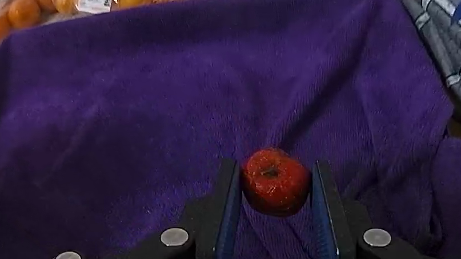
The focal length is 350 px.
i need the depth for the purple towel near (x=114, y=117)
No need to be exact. 21 centimetres
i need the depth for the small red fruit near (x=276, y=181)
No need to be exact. 11 centimetres
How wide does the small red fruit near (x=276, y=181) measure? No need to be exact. 2 centimetres
